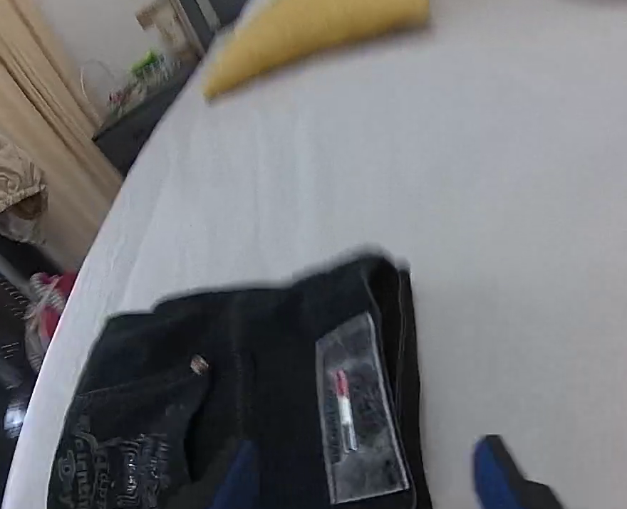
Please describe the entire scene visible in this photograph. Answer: A folded dark garment with a rectangular patch and a decorated pocket lies on a broad white cloth surface that resembles a bed. A yellow cushion-like object rests towards the far side. Beige curtains and a dark piece of furniture with small items on top appear in the background on the left.
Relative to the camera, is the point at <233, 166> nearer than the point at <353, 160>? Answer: no
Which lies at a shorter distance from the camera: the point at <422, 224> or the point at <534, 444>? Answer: the point at <534, 444>
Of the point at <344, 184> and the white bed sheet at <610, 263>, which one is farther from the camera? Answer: the point at <344, 184>
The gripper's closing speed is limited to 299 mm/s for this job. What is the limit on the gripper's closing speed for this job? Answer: The gripper's closing speed is limited to 299 mm/s.
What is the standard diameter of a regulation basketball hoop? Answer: A regulation basketball hoop has an inside diameter of 18 inches, or approximately 46 centimetres.
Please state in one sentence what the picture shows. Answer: The picture shows a folded dark garment lying on a white, bed-like surface in a room, with a yellow cushion-like object farther away.
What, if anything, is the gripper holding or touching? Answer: The gripper does not appear to be holding anything, although one of its blue tips overlaps the dark garment in the view.
